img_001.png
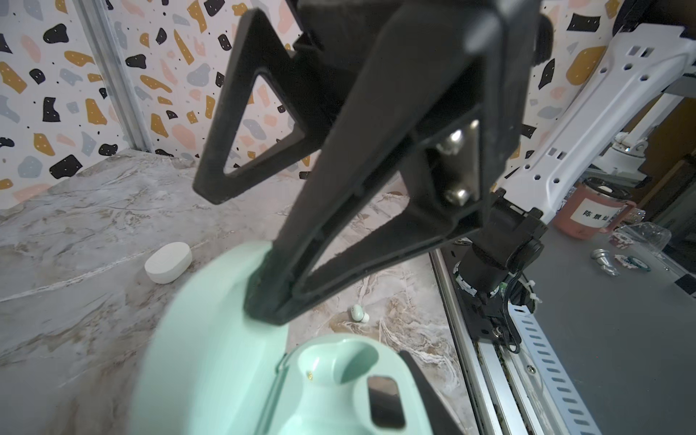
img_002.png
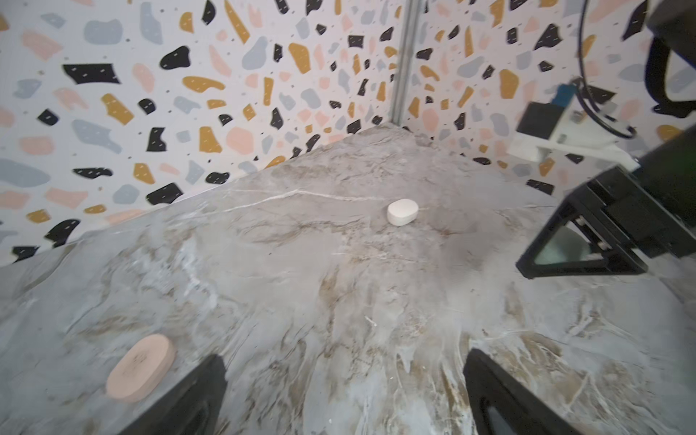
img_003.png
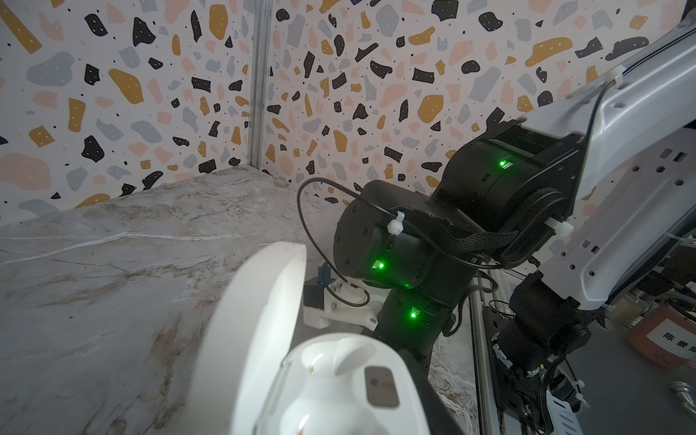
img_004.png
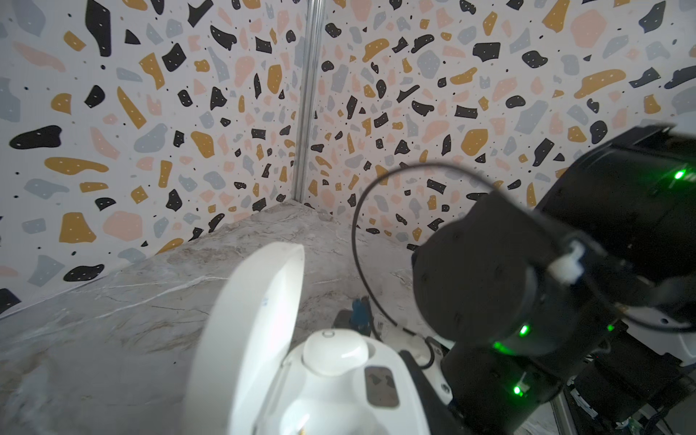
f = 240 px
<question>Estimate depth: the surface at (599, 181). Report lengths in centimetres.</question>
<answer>13.9 cm.</answer>
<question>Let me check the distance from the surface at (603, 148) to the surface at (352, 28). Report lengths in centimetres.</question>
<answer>69.1 cm.</answer>
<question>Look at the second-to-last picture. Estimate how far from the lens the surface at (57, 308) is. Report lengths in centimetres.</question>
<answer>28.7 cm.</answer>
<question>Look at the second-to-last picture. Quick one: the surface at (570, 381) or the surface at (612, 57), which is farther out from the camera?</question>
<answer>The surface at (612, 57).</answer>
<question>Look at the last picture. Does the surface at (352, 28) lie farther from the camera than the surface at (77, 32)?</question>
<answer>Yes.</answer>
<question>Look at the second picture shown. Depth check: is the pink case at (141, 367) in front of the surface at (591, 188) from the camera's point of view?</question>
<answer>No.</answer>
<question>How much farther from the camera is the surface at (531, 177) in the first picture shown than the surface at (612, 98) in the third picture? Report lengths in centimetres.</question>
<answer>13.2 cm.</answer>
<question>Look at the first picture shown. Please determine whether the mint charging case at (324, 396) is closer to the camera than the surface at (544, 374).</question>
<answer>Yes.</answer>
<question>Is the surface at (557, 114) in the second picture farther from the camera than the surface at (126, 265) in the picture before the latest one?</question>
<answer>No.</answer>
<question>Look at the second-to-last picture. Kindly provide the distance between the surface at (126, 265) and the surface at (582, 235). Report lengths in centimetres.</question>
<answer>61.8 cm.</answer>
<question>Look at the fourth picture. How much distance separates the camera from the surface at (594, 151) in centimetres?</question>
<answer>15.0 cm.</answer>
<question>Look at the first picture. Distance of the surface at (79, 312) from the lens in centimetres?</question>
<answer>28.8 cm.</answer>
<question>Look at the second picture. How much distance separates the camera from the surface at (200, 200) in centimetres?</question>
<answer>47.0 cm.</answer>
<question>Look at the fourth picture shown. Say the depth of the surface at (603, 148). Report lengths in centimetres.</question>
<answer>14.8 cm.</answer>
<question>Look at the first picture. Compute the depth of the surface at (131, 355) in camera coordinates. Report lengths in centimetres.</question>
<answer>26.2 cm.</answer>
